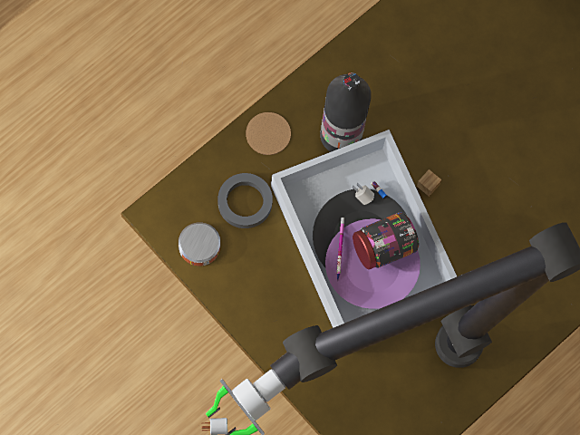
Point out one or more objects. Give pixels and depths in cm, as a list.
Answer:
- block [429, 182]: 346.9 cm
- bottle [344, 111]: 328.8 cm

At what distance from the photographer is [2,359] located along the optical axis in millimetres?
4004

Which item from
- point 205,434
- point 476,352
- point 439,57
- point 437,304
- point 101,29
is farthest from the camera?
point 101,29

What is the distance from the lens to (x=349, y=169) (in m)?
3.504

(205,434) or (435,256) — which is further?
(205,434)

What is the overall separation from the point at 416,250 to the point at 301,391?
1.192 feet

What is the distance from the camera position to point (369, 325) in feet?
9.827

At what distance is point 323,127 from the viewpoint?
3439 mm

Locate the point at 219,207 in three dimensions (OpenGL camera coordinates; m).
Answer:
(-0.144, 0.019, -3.447)

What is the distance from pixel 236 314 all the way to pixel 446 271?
0.431m

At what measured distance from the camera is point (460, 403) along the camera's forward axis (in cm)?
337.1

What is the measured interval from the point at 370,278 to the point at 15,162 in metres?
1.146

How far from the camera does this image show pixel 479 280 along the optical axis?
2.941 metres

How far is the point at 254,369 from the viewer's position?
13.188 feet

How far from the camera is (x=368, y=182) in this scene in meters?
3.498

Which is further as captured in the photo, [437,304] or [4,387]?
[4,387]

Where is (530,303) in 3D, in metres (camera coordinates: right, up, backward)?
(0.491, -0.175, -3.437)

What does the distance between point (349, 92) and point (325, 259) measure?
1.191 ft
